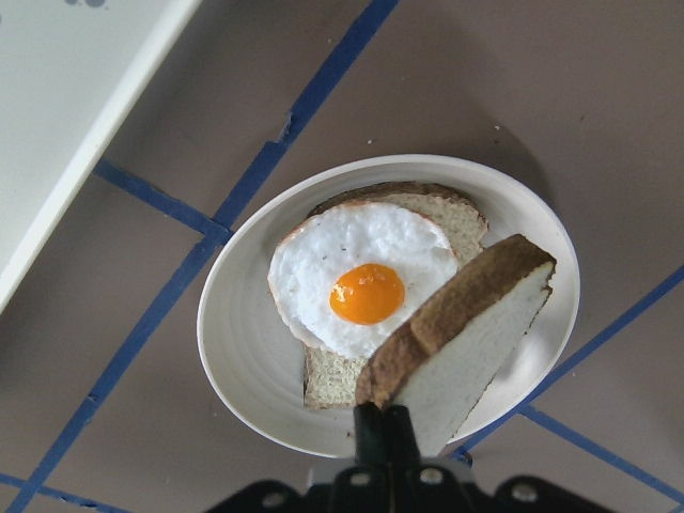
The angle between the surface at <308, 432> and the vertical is 41 deg.
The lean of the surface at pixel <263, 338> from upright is 65 deg.
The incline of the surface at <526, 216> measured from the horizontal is 42 deg.
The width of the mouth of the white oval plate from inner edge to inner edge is 188 millimeters.
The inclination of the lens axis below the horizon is 57 deg.
